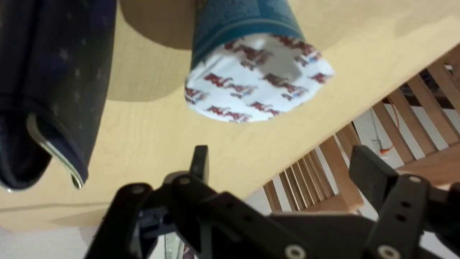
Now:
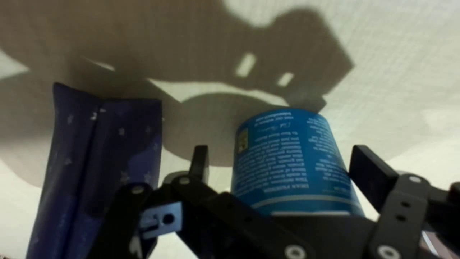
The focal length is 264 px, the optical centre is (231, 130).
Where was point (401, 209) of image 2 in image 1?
on the gripper
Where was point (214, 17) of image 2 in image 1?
out of view
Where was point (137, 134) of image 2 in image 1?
out of view
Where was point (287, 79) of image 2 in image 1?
out of view
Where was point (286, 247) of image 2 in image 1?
on the gripper
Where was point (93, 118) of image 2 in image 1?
out of view
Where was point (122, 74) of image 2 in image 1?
out of view
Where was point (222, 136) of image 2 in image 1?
[175, 10]
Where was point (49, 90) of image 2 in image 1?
out of view
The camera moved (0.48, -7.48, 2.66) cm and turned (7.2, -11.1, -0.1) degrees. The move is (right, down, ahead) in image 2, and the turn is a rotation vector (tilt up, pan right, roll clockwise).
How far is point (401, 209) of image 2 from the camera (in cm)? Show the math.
In image 1: it moves with the camera, so can't triangulate
Estimated depth: about 9.1 cm
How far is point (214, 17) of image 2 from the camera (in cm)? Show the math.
In image 1: out of view, so can't triangulate
Estimated depth: about 12.3 cm
